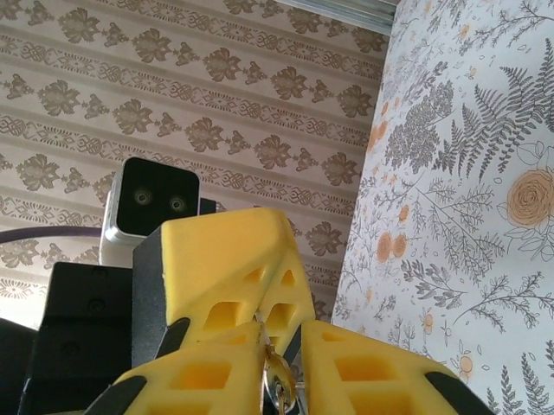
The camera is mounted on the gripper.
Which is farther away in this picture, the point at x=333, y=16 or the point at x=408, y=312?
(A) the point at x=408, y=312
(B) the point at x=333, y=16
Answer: (B)
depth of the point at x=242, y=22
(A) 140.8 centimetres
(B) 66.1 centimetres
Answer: (B)
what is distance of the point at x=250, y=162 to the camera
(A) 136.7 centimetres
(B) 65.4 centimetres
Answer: (B)
